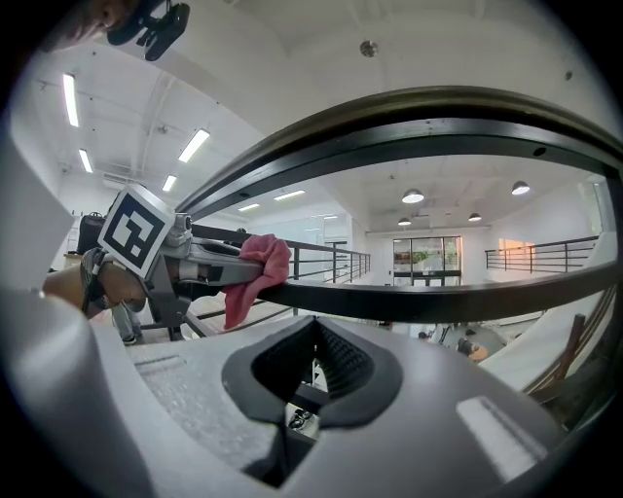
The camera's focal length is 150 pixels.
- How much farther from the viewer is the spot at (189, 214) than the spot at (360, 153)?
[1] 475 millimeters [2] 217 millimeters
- [2] 217 millimeters
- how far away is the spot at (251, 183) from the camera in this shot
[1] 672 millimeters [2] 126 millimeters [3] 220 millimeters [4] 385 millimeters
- [3] 220 millimeters
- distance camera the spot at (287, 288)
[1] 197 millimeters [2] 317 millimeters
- [1] 197 millimeters
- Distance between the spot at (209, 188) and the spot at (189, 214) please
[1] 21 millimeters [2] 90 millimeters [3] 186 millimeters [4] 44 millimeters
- [3] 186 millimeters
